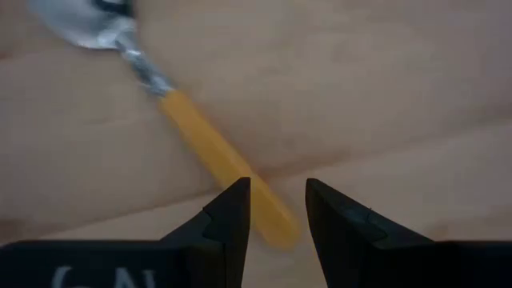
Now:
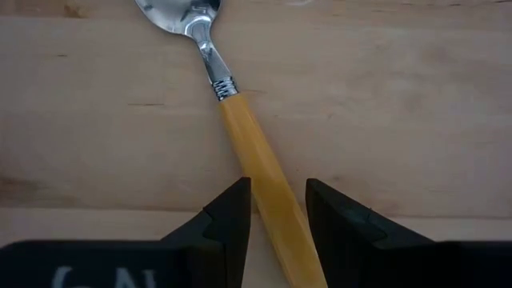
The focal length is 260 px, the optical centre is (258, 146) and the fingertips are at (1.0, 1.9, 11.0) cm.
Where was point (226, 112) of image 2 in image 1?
[168, 110]
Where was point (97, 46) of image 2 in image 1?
[31, 80]
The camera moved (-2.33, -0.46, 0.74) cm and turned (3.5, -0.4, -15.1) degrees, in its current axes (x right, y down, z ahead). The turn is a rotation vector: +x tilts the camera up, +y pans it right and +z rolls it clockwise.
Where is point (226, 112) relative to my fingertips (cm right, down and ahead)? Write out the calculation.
Same point in image 1: (168, 110)
Lens distortion: small
Corrected for the turn = (168, 110) rotated by (-3.5, 0.4, 15.1) degrees = (181, 104)
Disparity in x = 181 - 226 = -45 px
Pixels from centre = 181 - 258 = -77 px
Depth = (focal length * move right - pixels from centre * move ahead) / disparity = (260 * (-2.33) - (-77) * 0.74) / (-45) = (-605.8 - (-56.98)) / (-45) = -548.82 / (-45) = 12.2 cm
Right of the camera = (x - centre x) * depth / focal length = (226 - 258) * 12.2 / 260 = -1.5 cm
Down from the camera = (y - centre y) * depth / focal length = (112 - 146) * 12.2 / 260 = -1.6 cm
From the fingertips = (right, down, depth) - fingertips = (-1.5, -1.6, 12.2) - (1.0, 1.9, 11.0) = (-2.5, -3.5, 1.2) cm
Would closing now pinch that exact spot? no
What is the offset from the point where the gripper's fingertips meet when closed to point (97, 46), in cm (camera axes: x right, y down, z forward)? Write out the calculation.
Same point in image 1: (31, 80)
Lens distortion: small
Corrected for the turn = (31, 80) rotated by (-3.5, 0.4, 15.1) degrees = (61, 42)
Disparity in x = 61 - 97 = -36 px
Pixels from centre = 61 - 258 = -197 px
Depth = (focal length * move right - pixels from centre * move ahead) / disparity = (260 * (-2.33) - (-197) * 0.74) / (-36) = (-605.8 - (-145.78)) / (-36) = -460.02 / (-36) = 12.8 cm
Right of the camera = (x - centre x) * depth / focal length = (97 - 258) * 12.8 / 260 = -7.9 cm
Down from the camera = (y - centre y) * depth / focal length = (46 - 146) * 12.8 / 260 = -4.9 cm
From the fingertips = (right, down, depth) - fingertips = (-7.9, -4.9, 12.8) - (1.0, 1.9, 11.0) = (-8.9, -6.8, 1.8) cm
Would closing now pinch that exact spot? no
